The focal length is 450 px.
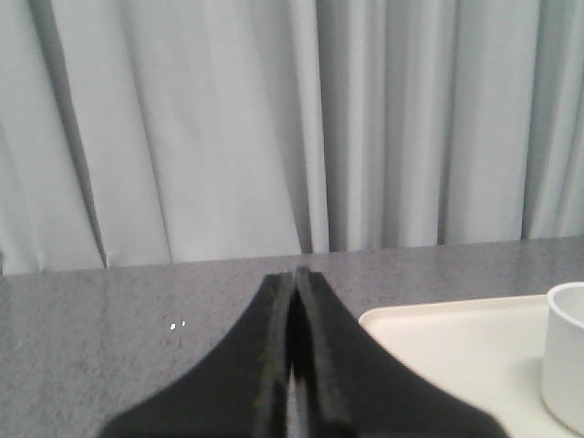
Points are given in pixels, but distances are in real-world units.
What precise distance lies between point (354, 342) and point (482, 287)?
1.712 ft

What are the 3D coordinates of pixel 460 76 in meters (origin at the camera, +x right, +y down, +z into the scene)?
(0.248, -0.182, 0.667)

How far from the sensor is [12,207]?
1.968 ft

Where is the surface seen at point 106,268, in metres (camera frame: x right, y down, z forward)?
(-0.261, 0.098, 0.630)

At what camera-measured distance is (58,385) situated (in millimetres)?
394

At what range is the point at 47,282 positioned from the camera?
592 millimetres

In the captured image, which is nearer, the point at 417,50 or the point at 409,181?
the point at 417,50

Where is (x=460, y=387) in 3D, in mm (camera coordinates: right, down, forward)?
(138, 155, 371)

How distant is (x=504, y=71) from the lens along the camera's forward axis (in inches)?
25.28

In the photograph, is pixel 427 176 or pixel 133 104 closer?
pixel 133 104

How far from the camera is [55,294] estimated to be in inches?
22.04

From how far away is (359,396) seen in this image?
2.44 inches

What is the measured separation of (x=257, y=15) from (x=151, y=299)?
15.06 inches

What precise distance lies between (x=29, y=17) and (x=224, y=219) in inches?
13.55

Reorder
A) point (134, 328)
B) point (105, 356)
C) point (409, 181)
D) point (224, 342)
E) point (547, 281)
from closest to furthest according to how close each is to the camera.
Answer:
point (224, 342) → point (105, 356) → point (134, 328) → point (547, 281) → point (409, 181)

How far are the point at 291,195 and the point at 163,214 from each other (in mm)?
184

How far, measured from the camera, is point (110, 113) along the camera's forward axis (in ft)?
1.875

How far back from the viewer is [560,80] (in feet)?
2.148

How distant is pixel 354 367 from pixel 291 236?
59.3cm

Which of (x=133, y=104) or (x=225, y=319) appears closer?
(x=225, y=319)

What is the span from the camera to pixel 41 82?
55.8cm

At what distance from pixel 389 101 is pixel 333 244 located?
0.231 m

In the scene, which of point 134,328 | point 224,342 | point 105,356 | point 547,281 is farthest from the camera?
point 547,281
